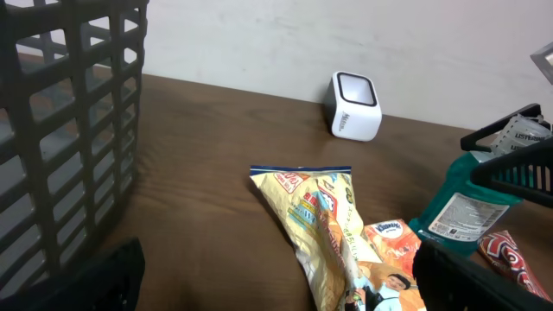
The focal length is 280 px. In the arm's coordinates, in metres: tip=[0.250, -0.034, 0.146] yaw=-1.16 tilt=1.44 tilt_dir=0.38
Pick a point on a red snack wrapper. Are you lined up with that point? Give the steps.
Red snack wrapper: at (498, 249)
Where the gripper would land, going straight down: below the image
Gap right in the image ≈ 0.293 m
Gap up in the image ≈ 0.150 m
Image right, in the arm's axes = (cos(yaw), sin(yaw)) = (cos(-1.16), sin(-1.16)) = (0.399, -0.917)
Image up, in the arm's axes = (-sin(yaw), cos(yaw)) = (0.917, 0.399)
Move = gap right × image right + gap up × image up = 0.293 × (0.399, -0.917) + 0.150 × (0.917, 0.399) = (0.254, -0.209) m
Target = tip + move = (0.250, -0.034) + (0.254, -0.209) = (0.504, -0.243) m
Length of the move = √(0.254² + (-0.209)²) = 0.329 m
Lined up (within 0.02 m)? 0.329 ≥ 0.02, so no
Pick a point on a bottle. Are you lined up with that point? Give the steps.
Bottle: at (467, 206)
Where the gripper would land, going straight down: below the image
Gap right in the image ≈ 0.217 m
Gap up in the image ≈ 0.150 m
Image right, in the arm's axes = (cos(yaw), sin(yaw)) = (cos(-1.16), sin(-1.16)) = (0.399, -0.917)
Image up, in the arm's axes = (-sin(yaw), cos(yaw)) = (0.917, 0.399)
Move = gap right × image right + gap up × image up = 0.217 × (0.399, -0.917) + 0.150 × (0.917, 0.399) = (0.224, -0.139) m
Target = tip + move = (0.250, -0.034) + (0.224, -0.139) = (0.474, -0.173) m
Length of the move = √(0.224² + (-0.139)²) = 0.264 m
Lined up (within 0.02 m)? 0.264 ≥ 0.02, so no
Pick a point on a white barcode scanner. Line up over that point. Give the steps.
White barcode scanner: at (352, 107)
Where the gripper would land, going straight down: below the image
Gap right in the image ≈ 0.153 m
Gap up in the image ≈ 0.398 m
Image right, in the arm's axes = (cos(yaw), sin(yaw)) = (cos(-1.16), sin(-1.16)) = (0.399, -0.917)
Image up, in the arm's axes = (-sin(yaw), cos(yaw)) = (0.917, 0.399)
Move = gap right × image right + gap up × image up = 0.153 × (0.399, -0.917) + 0.398 × (0.917, 0.399) = (0.426, 0.019) m
Target = tip + move = (0.250, -0.034) + (0.426, 0.019) = (0.676, -0.015) m
Length of the move = √(0.426² + 0.019²) = 0.426 m
Lined up already (within 0.02 m)? 0.426 ≥ 0.02, so no
